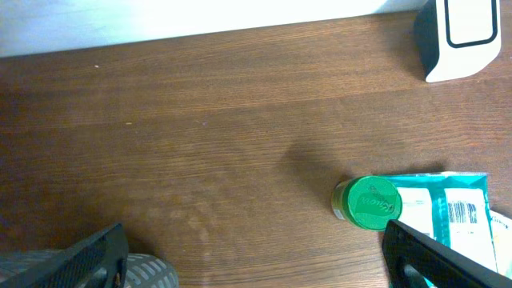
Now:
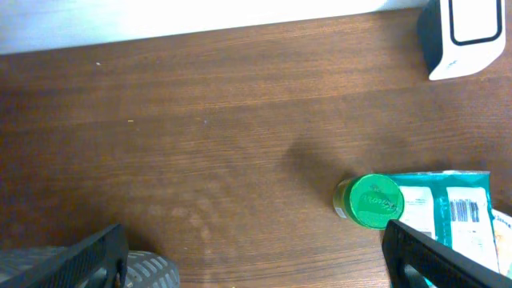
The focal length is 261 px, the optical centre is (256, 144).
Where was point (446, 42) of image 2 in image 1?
[443, 44]
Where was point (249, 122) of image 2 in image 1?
[247, 124]
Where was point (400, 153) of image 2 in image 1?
[398, 154]
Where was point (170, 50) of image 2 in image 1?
[168, 53]
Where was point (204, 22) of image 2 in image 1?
[202, 24]
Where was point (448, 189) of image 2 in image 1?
[446, 190]
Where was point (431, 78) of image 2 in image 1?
[428, 80]
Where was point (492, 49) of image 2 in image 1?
[487, 51]
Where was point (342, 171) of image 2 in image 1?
[340, 173]
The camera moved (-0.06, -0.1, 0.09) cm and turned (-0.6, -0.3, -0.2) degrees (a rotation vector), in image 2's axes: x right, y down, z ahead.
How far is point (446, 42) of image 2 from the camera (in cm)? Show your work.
Same point in image 1: (443, 44)
Lens distortion: small
Corrected for the turn = (443, 44) rotated by (0.6, 0.3, 0.2) degrees = (446, 41)
Shift in y = 41 - 42 = -1 px, too small to triangulate
Depth by eye ≈ 37.3 cm
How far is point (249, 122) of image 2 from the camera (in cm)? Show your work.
Same point in image 1: (247, 124)
Lens distortion: small
Corrected for the turn = (247, 124) rotated by (0.6, 0.3, 0.2) degrees = (248, 121)
Shift in x = 248 - 249 = -1 px, too small to triangulate
Depth by eye ≈ 42.9 cm
